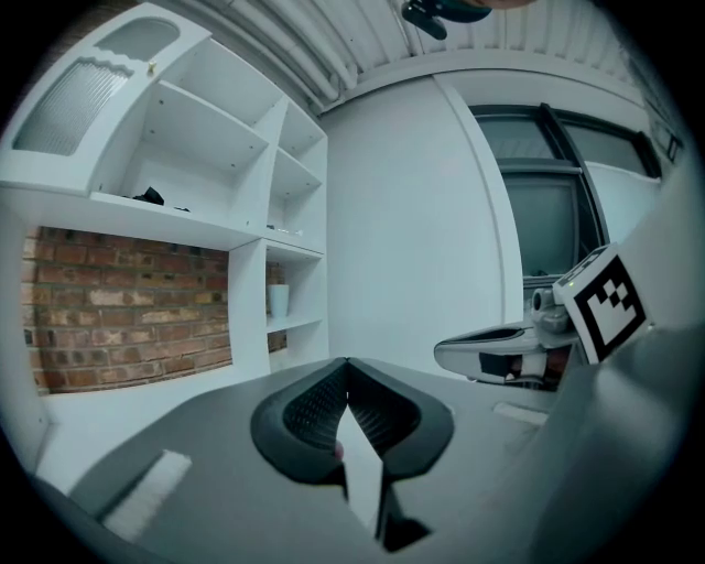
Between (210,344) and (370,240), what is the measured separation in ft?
3.00

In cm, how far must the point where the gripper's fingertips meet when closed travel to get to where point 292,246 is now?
47.8

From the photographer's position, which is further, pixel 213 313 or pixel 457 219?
pixel 457 219

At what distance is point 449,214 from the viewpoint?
0.76 meters

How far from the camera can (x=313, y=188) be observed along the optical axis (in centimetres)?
69.5

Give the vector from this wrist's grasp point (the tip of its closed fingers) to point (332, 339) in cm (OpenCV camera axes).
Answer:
(-12.9, 34.2, 91.2)

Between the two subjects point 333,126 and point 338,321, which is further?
point 333,126

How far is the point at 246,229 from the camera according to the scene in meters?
0.37

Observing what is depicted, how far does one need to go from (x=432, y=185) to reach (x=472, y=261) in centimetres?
46.5

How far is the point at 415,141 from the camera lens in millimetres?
837

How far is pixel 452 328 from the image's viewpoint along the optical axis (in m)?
0.73

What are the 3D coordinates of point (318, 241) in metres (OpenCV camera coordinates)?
(-0.131, -0.149, 0.662)

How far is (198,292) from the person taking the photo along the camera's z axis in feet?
1.58

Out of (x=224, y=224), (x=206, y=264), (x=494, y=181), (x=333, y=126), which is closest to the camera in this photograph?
(x=224, y=224)

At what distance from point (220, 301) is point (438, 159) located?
1.31 metres

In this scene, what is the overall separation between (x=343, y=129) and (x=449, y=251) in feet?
4.13

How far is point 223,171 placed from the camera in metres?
0.48

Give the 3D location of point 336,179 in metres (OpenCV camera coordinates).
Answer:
(-0.103, -0.704, 1.073)

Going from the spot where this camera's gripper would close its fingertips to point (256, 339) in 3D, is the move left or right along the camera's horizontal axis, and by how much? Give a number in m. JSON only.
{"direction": "left", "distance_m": 0.277}

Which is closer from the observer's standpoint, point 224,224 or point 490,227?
point 224,224

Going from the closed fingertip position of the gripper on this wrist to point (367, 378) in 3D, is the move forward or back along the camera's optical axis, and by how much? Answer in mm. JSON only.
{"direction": "back", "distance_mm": 27}

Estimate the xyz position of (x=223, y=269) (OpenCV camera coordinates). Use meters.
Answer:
(-0.514, -0.036, 0.571)

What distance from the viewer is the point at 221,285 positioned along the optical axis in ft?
1.85

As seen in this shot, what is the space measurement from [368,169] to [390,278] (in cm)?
72.7

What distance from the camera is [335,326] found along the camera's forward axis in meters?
1.02

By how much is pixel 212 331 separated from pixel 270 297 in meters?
0.28

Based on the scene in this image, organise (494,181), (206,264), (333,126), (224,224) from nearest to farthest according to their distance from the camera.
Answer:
(224,224) < (206,264) < (494,181) < (333,126)
